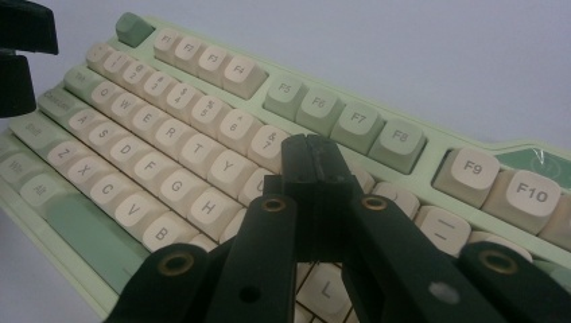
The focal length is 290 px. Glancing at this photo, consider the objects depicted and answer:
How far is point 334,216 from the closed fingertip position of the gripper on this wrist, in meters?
0.04

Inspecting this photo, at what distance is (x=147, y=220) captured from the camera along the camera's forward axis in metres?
0.12

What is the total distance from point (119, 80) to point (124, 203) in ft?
0.27

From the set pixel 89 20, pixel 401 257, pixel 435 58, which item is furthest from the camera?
pixel 89 20

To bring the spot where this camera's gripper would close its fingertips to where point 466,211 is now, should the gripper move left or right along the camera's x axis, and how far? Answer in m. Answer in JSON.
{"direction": "right", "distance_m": 0.059}

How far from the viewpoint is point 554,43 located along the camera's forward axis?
0.18 m

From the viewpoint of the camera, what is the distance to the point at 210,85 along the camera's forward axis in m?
0.16

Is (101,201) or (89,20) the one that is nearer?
(101,201)

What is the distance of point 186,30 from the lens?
190 mm

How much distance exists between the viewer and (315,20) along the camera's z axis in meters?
0.23

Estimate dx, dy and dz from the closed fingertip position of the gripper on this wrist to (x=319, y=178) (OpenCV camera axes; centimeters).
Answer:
(0.0, -0.2, -3.4)

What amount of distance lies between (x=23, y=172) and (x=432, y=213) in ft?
0.61

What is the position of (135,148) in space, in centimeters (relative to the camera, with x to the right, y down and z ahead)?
(-7.3, -0.6, 14.2)

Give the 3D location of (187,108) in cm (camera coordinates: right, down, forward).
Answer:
(-4.9, -2.7, 14.7)

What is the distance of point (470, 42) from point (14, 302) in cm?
30.0

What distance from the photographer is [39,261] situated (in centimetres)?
15.1

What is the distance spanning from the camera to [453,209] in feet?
0.36

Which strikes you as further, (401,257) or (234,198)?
(234,198)

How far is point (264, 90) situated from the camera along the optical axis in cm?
15.2

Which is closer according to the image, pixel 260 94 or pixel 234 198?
pixel 234 198

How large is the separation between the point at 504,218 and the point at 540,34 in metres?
0.16

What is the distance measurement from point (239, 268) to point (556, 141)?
0.18 m

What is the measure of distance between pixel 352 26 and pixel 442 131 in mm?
127

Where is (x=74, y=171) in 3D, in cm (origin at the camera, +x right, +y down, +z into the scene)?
(-10.1, 0.5, 13.9)

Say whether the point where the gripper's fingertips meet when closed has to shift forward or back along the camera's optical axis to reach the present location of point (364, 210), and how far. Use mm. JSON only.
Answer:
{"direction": "back", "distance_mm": 43}

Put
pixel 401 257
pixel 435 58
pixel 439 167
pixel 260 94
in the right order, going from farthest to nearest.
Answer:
pixel 435 58, pixel 260 94, pixel 439 167, pixel 401 257

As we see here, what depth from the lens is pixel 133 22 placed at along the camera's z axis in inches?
7.21
